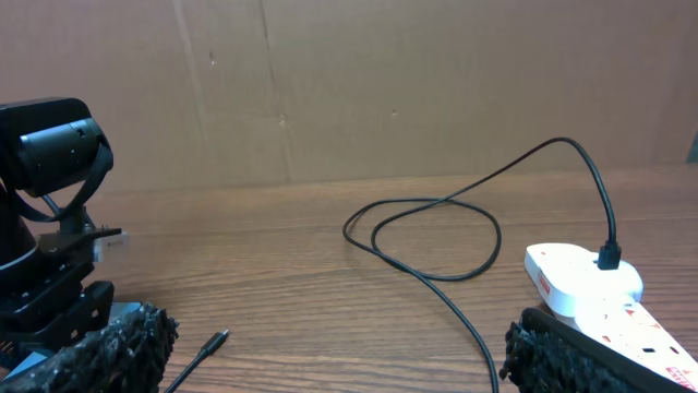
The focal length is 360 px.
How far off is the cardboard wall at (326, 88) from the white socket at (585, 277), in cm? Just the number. 44
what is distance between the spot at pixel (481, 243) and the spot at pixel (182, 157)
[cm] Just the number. 54
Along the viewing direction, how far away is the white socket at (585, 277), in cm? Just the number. 28
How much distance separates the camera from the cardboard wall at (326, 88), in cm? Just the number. 58
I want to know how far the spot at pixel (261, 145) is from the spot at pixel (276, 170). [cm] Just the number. 5
